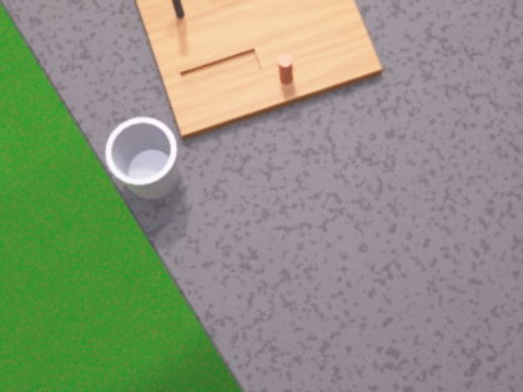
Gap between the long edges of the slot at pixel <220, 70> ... 1.7 cm
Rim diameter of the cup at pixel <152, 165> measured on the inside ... 4.1 cm
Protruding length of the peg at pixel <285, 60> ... 3.3 cm
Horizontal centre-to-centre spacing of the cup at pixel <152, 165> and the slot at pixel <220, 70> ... 9.1 cm
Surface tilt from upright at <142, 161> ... 89°
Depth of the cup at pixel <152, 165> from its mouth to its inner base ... 4.6 cm
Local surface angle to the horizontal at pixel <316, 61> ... 0°
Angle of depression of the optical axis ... 73°
